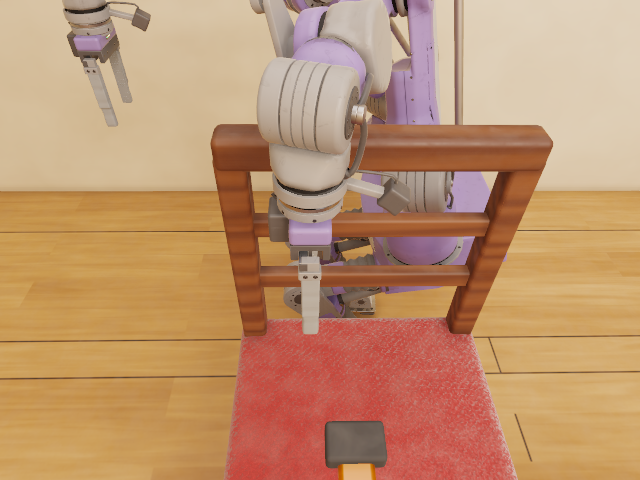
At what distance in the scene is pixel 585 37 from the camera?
1.56 meters

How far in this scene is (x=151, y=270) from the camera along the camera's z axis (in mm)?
1654

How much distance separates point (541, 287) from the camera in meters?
1.62

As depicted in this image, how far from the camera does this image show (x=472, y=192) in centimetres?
102.4

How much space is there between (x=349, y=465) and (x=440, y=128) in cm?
41.3

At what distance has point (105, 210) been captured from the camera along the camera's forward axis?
189.7 cm

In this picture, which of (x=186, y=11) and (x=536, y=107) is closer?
(x=186, y=11)

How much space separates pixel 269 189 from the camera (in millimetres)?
2005

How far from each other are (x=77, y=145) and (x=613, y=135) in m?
2.24

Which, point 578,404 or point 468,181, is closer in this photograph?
point 468,181

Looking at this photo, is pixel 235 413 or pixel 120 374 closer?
pixel 235 413

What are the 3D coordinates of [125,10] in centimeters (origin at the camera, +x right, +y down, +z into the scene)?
(-65.0, -76.7, 147.1)

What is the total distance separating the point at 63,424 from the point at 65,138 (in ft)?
3.73

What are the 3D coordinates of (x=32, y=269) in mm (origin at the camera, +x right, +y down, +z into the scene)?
(-1077, 111, 1649)

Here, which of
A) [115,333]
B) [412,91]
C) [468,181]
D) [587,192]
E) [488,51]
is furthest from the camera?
[587,192]

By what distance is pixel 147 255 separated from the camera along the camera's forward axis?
1710 mm

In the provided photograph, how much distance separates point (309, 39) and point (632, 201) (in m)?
2.15

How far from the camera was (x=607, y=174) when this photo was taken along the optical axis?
198.5 cm

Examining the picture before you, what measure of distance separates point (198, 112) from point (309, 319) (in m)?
1.47

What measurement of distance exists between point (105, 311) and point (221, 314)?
0.40 meters

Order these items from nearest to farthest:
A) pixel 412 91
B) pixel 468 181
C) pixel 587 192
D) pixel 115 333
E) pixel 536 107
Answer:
1. pixel 412 91
2. pixel 468 181
3. pixel 115 333
4. pixel 536 107
5. pixel 587 192

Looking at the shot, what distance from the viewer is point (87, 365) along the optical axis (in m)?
1.37

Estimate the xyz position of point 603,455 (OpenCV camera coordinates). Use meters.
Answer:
(0.771, 0.586, 1.198)
